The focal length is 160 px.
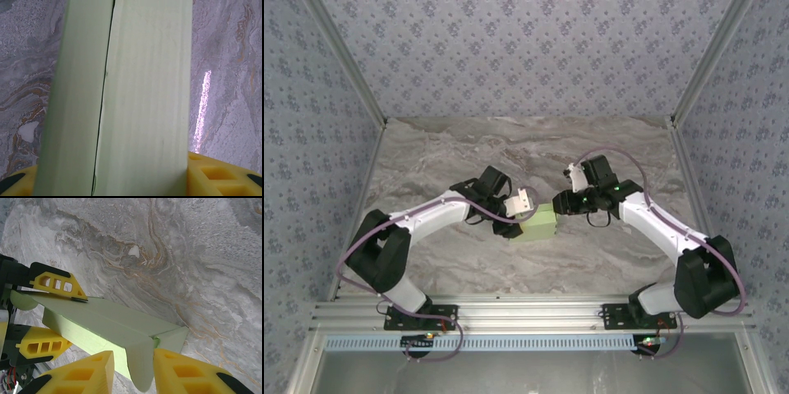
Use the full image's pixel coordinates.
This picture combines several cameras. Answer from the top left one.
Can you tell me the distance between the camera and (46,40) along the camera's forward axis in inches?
6.99

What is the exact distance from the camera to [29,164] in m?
0.157

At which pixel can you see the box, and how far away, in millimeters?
[143, 102], 67 millimeters

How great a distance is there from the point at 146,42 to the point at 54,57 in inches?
5.52

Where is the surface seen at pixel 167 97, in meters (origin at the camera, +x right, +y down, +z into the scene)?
(0.015, 0.000, 0.069)

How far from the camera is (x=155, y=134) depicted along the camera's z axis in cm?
6.6

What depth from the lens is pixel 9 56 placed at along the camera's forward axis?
0.172 metres

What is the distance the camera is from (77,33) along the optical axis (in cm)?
6.5

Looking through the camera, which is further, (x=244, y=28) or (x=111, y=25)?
(x=244, y=28)

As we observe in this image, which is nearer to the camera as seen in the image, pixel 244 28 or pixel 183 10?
pixel 183 10

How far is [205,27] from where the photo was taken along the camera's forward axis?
191mm

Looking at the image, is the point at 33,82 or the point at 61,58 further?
the point at 33,82

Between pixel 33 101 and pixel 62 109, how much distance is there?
0.134 metres

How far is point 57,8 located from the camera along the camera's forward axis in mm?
184

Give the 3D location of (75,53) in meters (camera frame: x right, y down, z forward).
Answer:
(-0.023, -0.018, 0.063)

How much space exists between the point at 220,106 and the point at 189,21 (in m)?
0.132

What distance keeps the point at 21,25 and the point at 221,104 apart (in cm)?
24.2

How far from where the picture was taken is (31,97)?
0.549ft
